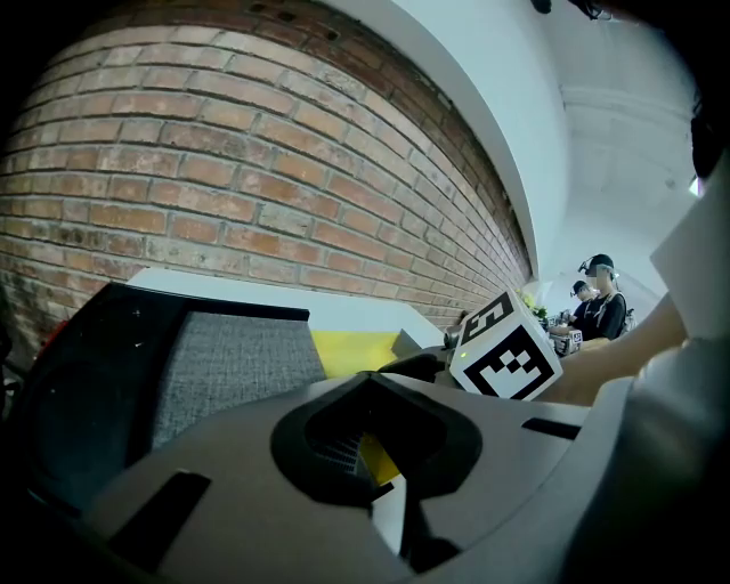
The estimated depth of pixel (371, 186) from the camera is 39.0 centimeters.
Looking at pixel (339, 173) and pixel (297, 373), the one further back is pixel (339, 173).
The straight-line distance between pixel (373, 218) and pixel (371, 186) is 8.2 centimeters.
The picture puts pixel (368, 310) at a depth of 47.9 centimeters.
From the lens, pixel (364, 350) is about 29.5 centimeters away.
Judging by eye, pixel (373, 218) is 43.5 centimeters from the camera.
